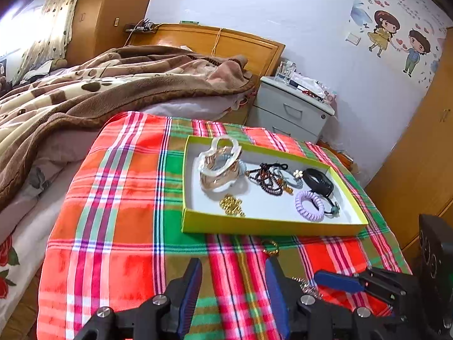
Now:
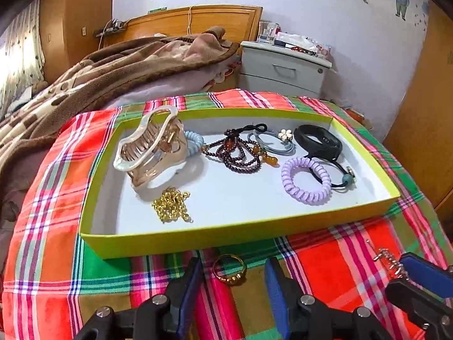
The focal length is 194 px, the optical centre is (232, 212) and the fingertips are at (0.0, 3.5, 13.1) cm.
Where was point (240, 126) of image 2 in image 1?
[270, 162]
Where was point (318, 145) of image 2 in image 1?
[317, 184]
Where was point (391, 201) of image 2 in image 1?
[361, 226]
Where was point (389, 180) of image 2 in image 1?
[363, 214]
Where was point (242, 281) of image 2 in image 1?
[276, 255]
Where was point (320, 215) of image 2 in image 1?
[316, 225]
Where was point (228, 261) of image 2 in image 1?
[267, 244]
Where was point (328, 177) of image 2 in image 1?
[322, 206]
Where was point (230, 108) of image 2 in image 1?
[261, 147]
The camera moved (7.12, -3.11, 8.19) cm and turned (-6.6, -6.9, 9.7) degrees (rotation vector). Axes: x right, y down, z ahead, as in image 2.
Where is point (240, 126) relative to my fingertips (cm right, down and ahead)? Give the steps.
Same point in image 1: (270, 162)
Lens distortion: small
Corrected for the turn = (270, 162) rotated by (6.6, 6.9, -9.7) degrees = (285, 127)
Shift in x = 285 − 240 = 45 px
Pixels from centre = 285 − 232 = 53 px
Depth = (focal length × move right − pixels from centre × move ahead) ÷ shift = (194 × 7.12 − 53 × 8.19) ÷ 45 = (1381.28 − 434.07) ÷ 45 = 947.21 ÷ 45 = 21.0 cm
Right of the camera ≈ 0.9 cm
Down from the camera ≈ -10.0 cm
Offset = (right, down, depth) − fingertips = (0.9, -10.0, 21.0) − (0.0, 3.5, 13.1) = (0.9, -13.5, 7.9) cm
Is that point where the fingertips would close? no
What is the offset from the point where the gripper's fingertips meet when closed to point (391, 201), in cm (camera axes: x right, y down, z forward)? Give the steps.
Same point in image 1: (361, 226)
Lens distortion: significant, but it mostly cancels in the depth
Corrected for the turn = (361, 226) rotated by (6.6, 6.9, -9.7) degrees = (397, 178)
Shift in y = 178 − 201 = -23 px
Pixels from centre = 178 − 212 = -34 px
Depth = (focal length × move down − pixels from centre × move ahead) ÷ shift = (194 × (-3.11) − (-34) × 8.19) ÷ (-23) = (-603.34 − (-278.46)) ÷ (-23) = -324.88 ÷ (-23) = 14.1 cm
Right of the camera ≈ 15.3 cm
Down from the camera ≈ -1.1 cm
Offset = (right, down, depth) − fingertips = (15.3, -1.1, 14.1) − (0.0, 3.5, 13.1) = (15.3, -4.6, 1.0) cm
Is that point where the fingertips would close? no
